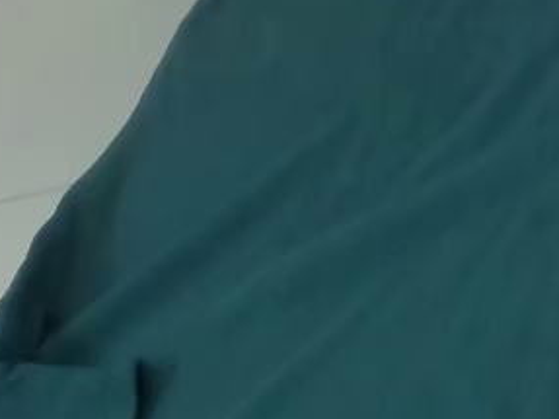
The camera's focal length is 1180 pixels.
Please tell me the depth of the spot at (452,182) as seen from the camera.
around 431 mm
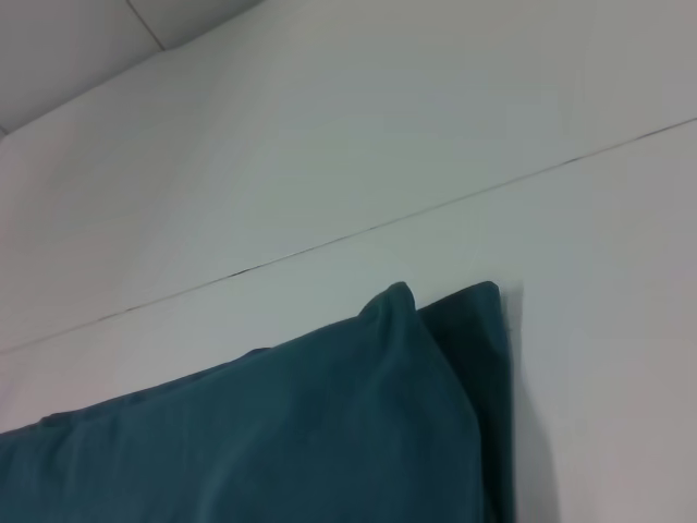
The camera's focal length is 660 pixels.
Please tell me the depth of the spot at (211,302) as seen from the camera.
around 496 mm
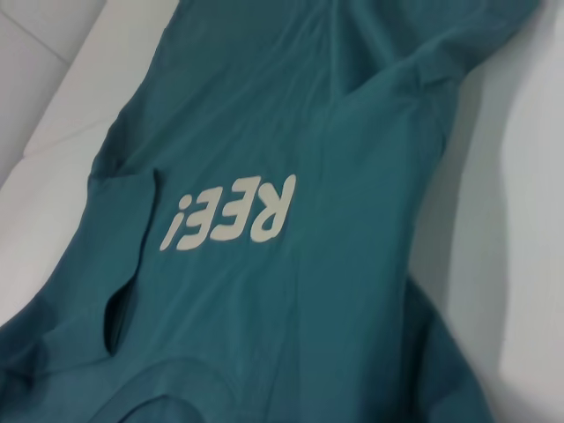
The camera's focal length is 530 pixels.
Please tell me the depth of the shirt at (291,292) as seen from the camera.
around 311 mm
